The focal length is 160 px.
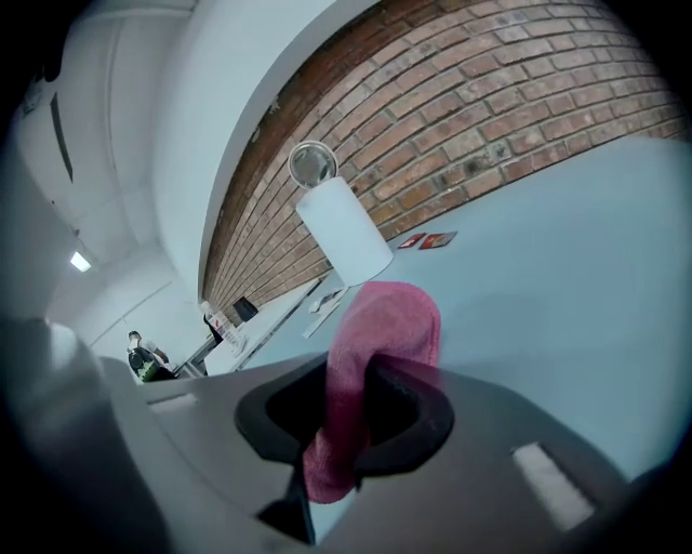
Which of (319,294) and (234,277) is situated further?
(234,277)

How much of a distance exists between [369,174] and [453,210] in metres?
0.272

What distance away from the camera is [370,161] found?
0.439 metres

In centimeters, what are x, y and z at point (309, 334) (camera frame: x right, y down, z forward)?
(-7.1, 11.5, 28.0)

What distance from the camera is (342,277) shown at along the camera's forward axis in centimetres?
38.1

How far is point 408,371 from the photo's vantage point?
0.067 m

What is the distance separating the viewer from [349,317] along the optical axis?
10.0 centimetres

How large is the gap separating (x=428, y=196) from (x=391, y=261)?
245 millimetres

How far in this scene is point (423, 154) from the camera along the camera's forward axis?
36.9 cm

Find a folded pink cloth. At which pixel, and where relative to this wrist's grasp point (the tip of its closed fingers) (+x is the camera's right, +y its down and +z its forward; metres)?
(387, 318), offset (0.030, -0.025, -0.012)

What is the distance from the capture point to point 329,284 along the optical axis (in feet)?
1.685

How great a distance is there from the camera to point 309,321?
1.110ft

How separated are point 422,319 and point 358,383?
54 mm

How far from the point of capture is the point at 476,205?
330 millimetres

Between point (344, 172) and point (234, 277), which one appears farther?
point (234, 277)

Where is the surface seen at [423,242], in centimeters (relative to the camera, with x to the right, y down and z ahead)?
(15.8, -6.1, 32.5)

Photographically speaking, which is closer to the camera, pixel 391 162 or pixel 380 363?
pixel 380 363

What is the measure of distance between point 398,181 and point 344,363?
19.62 inches
